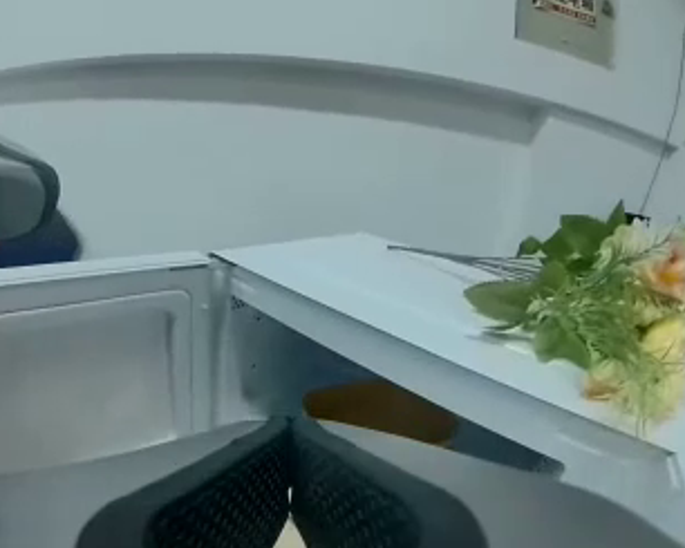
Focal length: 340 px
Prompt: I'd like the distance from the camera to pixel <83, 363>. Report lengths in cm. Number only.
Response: 22.4

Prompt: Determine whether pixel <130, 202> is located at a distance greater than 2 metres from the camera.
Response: No.

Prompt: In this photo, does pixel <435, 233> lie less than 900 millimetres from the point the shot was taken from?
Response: No.

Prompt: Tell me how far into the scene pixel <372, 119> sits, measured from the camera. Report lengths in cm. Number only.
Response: 122.4

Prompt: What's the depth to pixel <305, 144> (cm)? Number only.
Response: 124.5

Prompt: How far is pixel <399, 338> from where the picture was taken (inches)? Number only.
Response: 8.2

